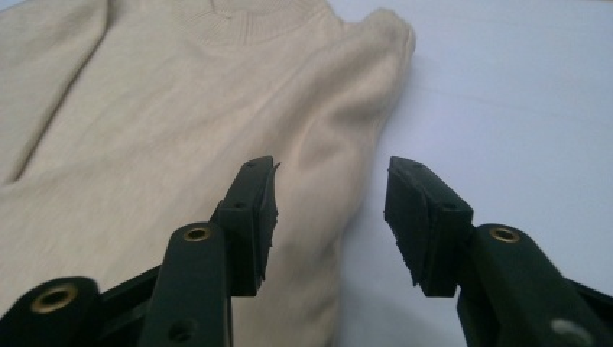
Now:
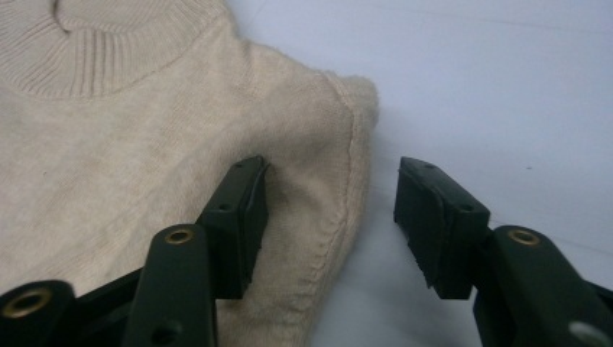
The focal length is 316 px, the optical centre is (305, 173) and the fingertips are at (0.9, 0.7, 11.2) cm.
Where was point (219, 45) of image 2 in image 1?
[324, 21]
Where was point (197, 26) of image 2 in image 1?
[311, 11]
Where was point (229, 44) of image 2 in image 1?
[331, 20]
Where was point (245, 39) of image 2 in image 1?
[340, 19]
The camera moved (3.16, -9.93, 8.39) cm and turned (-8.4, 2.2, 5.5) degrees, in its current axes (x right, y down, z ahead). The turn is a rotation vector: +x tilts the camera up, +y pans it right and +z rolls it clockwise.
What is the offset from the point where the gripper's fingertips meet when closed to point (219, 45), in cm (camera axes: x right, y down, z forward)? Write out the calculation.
Same point in image 1: (324, 21)
Lens distortion: small
Without the rotation = (324, 21) rotated by (8.4, -2.2, -5.5) degrees = (295, -41)
Parallax in y = -41 - 45 = -86 px
Pixels from centre = -41 - 173 = -214 px
Depth = (focal length · move down - pixels from centre · move ahead) / parallax = (316 · (-9.93) - (-214) · 8.39) / (-86) = (-3137.88 - (-1795.46)) / (-86) = -1342.42 / (-86) = 15.6 cm
Right of the camera = (x - centre x) · depth / focal length = (219 - 305) · 15.6 / 316 = -4.2 cm
Down from the camera = (y - centre y) · depth / focal length = (45 - 173) · 15.6 / 316 = -6.3 cm
From the fingertips = (right, down, depth) - fingertips = (-4.2, -6.3, 15.6) - (0.9, 0.7, 11.2) = (-5.1, -7.0, 4.4) cm
Between the fingers? no
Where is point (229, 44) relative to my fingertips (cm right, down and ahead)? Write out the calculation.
Same point in image 1: (331, 20)
Lens distortion: small
Without the rotation = (331, 20) rotated by (8.4, -2.2, -5.5) degrees = (302, -43)
Parallax in y = -43 - 44 = -87 px
Pixels from centre = -43 - 173 = -216 px
Depth = (focal length · move down - pixels from centre · move ahead) / parallax = (316 · (-9.93) - (-216) · 8.39) / (-87) = (-3137.88 - (-1812.24)) / (-87) = -1325.64 / (-87) = 15.2 cm
Right of the camera = (x - centre x) · depth / focal length = (229 - 305) · 15.2 / 316 = -3.7 cm
Down from the camera = (y - centre y) · depth / focal length = (44 - 173) · 15.2 / 316 = -6.2 cm
From the fingertips = (right, down, depth) - fingertips = (-3.7, -6.2, 15.2) - (0.9, 0.7, 11.2) = (-4.6, -6.9, 4.0) cm
Between the fingers? no
